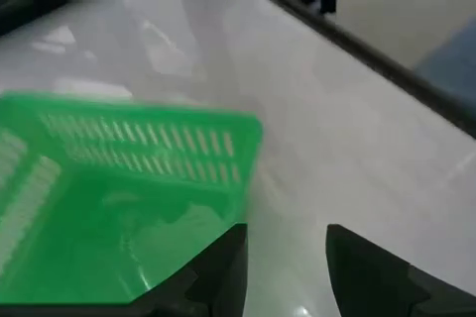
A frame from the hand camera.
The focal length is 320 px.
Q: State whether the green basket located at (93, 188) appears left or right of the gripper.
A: left
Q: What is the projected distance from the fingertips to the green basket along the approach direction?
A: about 3.7 in
